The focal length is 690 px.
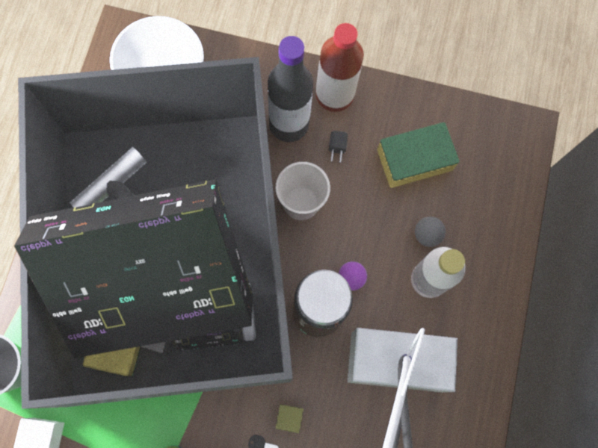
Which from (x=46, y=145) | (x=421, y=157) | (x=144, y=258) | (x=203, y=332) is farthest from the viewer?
(x=421, y=157)

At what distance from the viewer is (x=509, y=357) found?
0.953 meters

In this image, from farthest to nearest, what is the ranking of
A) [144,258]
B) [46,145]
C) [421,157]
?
[421,157]
[46,145]
[144,258]

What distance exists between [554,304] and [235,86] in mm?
604

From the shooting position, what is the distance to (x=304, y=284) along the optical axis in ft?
2.700

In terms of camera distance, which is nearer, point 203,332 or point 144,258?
point 144,258

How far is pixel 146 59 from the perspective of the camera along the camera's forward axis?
1.046 metres

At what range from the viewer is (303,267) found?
977 millimetres

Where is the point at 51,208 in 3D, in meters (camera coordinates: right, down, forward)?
(-0.328, -0.020, 0.912)

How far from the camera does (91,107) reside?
3.075 ft

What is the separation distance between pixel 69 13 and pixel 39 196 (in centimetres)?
110.0

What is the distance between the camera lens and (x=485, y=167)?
3.352 ft

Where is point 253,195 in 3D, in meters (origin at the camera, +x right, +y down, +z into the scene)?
(-0.066, -0.042, 0.997)

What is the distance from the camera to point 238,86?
0.925 meters

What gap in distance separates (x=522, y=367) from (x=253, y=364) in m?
0.498

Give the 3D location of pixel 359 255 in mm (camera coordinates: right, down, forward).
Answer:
(87, 46, 983)

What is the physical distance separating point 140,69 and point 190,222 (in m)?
0.244

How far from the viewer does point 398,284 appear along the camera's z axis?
97.4cm

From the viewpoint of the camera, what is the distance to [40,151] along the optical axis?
2.913ft

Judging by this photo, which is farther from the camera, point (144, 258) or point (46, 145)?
point (46, 145)

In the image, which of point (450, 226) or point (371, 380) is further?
point (450, 226)

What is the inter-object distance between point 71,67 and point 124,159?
975 mm

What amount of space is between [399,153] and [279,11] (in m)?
0.974
